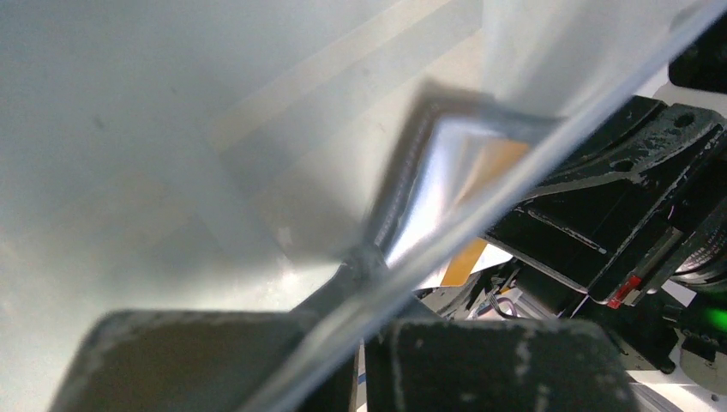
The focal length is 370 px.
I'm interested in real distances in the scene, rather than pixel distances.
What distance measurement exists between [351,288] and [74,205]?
2.47 inches

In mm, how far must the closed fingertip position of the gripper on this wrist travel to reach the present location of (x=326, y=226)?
30

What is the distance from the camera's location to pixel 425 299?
0.27 metres

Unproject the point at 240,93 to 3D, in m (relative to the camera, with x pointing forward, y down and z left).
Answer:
(0.075, -0.023, 0.026)

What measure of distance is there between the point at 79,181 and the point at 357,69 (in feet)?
0.21

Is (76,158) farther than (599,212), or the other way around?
(599,212)

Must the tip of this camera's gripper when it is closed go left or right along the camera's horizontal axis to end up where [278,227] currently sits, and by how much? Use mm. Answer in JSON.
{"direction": "left", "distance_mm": 24}

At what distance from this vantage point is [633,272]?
0.579ft

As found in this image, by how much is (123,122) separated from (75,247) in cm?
2.7

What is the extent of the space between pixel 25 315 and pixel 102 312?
0.01m

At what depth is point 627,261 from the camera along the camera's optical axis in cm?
17.8

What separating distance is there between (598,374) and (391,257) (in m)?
0.12

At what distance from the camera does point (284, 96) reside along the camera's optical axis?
0.272 ft

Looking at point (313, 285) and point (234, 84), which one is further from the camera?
point (313, 285)

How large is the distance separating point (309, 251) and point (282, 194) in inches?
1.26

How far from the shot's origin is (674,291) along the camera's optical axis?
0.30 m

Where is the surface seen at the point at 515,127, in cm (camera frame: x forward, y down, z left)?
(17.7, -3.8, -7.2)

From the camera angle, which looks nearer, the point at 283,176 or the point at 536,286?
the point at 283,176

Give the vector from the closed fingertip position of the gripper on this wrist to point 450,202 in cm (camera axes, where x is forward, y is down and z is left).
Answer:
(1.7, -2.1, -4.0)

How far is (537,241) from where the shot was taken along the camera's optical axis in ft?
0.61

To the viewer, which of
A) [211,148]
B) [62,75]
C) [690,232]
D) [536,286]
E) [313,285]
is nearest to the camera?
[62,75]

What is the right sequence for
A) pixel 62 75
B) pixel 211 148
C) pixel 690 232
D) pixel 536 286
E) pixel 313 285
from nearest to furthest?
1. pixel 62 75
2. pixel 211 148
3. pixel 313 285
4. pixel 690 232
5. pixel 536 286

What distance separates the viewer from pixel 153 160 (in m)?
0.07

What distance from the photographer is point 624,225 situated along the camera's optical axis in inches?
7.05

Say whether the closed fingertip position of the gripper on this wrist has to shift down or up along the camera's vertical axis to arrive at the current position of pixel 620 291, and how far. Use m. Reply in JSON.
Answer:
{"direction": "down", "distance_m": 0.023}

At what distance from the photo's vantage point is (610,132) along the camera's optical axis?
19.0 centimetres

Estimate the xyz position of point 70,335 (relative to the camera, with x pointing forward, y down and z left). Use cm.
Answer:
(8.0, 2.8, 6.4)
